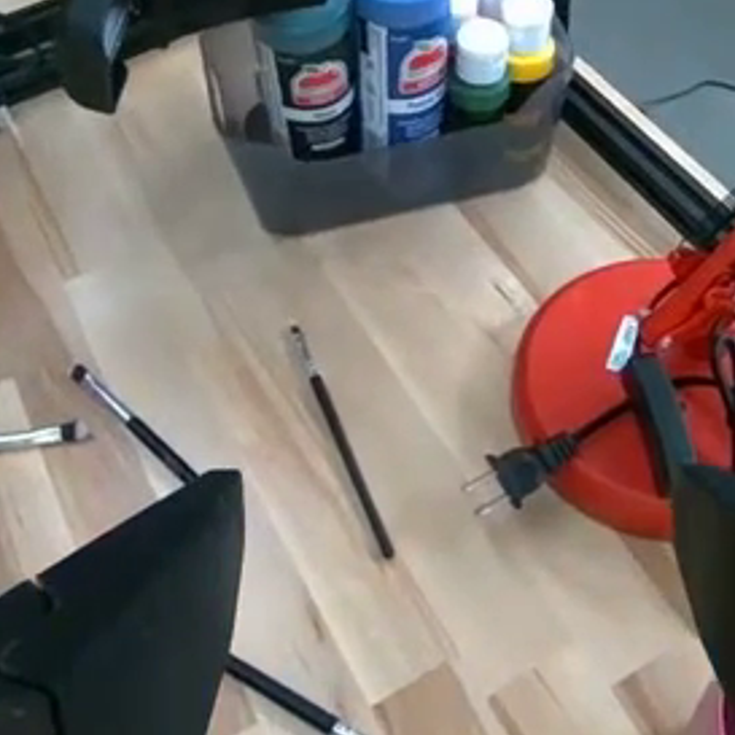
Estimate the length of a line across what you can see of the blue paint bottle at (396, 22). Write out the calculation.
Actual size: about 4.4 cm
Edges: (362, 22), (450, 22)
Apparent size = 450 - 362 = 88 px
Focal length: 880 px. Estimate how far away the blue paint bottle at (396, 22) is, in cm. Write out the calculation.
Depth = focal length * actual size / apparent size = 880 * 4.4 / 88 = 44.0 cm
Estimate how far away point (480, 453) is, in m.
0.428
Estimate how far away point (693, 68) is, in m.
1.798
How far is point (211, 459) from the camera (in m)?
0.438
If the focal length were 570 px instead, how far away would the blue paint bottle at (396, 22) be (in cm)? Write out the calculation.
Depth = focal length * actual size / apparent size = 570 * 4.4 / 88 = 28.5 cm
